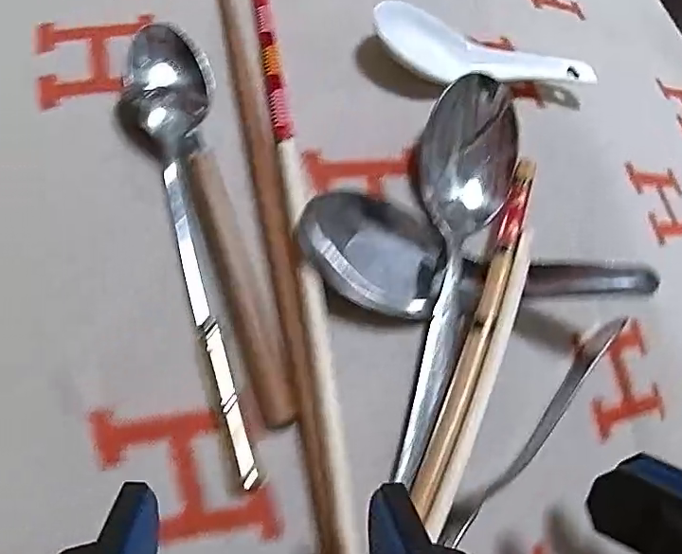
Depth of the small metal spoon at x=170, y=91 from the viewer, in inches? 7.4 in
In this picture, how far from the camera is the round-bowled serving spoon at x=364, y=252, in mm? 188 mm
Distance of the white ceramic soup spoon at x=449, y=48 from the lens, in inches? 9.6 in
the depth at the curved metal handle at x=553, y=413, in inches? 8.0 in
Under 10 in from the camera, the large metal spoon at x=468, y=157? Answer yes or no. yes
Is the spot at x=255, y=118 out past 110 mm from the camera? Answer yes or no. yes
